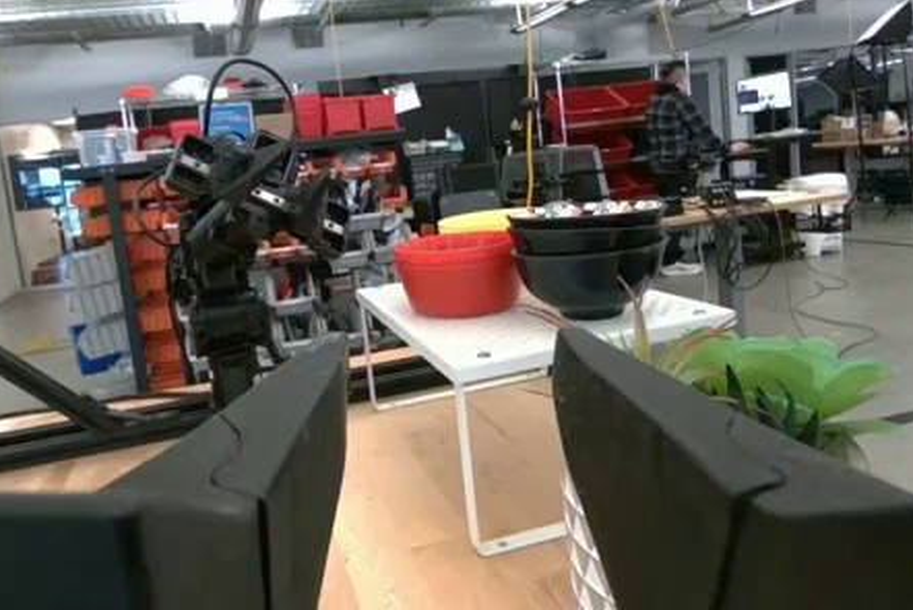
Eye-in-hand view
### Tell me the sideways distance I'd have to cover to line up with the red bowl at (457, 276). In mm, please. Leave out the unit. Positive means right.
51

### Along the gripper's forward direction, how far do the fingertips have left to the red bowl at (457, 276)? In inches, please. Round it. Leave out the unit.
16

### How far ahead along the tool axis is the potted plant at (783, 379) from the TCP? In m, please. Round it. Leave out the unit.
0.15

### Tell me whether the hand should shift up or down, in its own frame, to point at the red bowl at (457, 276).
down

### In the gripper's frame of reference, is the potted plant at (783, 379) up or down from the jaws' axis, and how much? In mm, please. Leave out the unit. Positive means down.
96

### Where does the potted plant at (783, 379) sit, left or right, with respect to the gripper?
right

